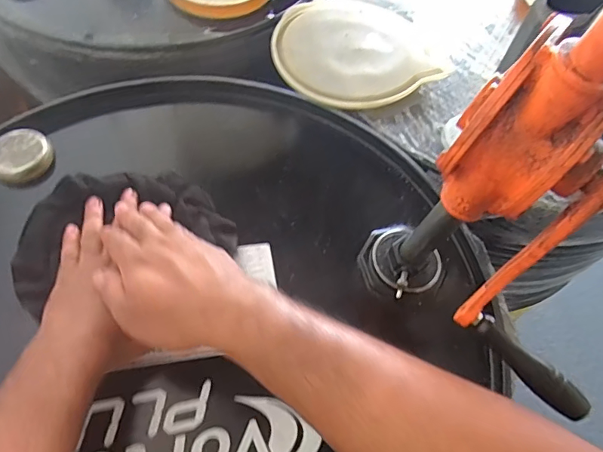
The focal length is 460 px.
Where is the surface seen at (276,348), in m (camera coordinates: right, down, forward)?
(-0.015, 0.076, 0.286)

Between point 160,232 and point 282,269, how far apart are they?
0.406 ft

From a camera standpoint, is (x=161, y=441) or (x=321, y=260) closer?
(x=161, y=441)

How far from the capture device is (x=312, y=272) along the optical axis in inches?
17.87

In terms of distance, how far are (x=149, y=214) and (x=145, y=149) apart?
0.591 metres

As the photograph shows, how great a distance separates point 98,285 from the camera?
36.1 cm

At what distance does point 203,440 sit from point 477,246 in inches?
12.30

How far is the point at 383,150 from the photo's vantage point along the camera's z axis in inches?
21.11

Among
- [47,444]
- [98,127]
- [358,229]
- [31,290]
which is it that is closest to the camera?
[47,444]

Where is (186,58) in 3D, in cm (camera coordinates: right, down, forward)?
(-15.7, -22.8, 63.0)

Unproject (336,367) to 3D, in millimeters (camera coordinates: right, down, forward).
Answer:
(21, 84, 276)

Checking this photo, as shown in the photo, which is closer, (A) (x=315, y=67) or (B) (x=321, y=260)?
(B) (x=321, y=260)

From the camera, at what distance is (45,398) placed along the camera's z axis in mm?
285

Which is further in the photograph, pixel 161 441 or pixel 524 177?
pixel 161 441

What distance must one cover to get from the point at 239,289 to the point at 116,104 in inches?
13.69

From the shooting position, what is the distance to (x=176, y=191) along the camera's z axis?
0.477 m

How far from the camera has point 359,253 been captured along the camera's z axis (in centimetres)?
46.9

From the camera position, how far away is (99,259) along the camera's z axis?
0.410 m

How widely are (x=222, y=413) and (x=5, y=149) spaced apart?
0.358 m

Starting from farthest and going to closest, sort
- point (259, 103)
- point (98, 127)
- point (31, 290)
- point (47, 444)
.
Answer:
point (98, 127), point (259, 103), point (31, 290), point (47, 444)

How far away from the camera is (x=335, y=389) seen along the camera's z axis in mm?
272

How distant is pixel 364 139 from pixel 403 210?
100 millimetres

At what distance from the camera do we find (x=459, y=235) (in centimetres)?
48.4
